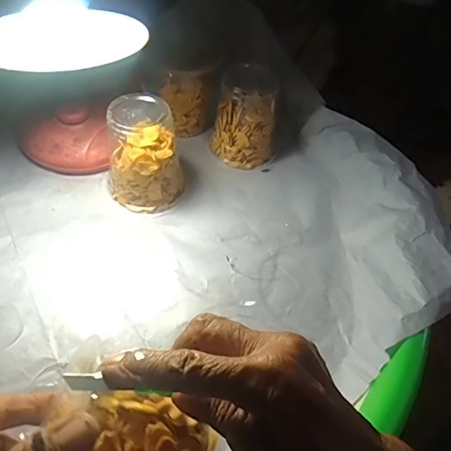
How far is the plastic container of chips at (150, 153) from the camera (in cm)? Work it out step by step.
Edge pixels: (143, 93), (147, 212)
Physical span ~ 11.4 cm
Apparent span = sqrt((147 - 143)**2 + (212 - 93)**2) = 119 px
Focal length ~ 430 px
Depth = focal length * physical span / apparent span = 430 * 11.4 / 119 = 41.2 cm
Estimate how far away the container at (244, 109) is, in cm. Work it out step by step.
Edge pixels: (250, 63), (238, 168)
Physical span ~ 11.4 cm
Apparent span = sqrt((250 - 238)**2 + (168 - 63)**2) = 106 px
Depth = focal length * physical span / apparent span = 430 * 11.4 / 106 = 46.2 cm
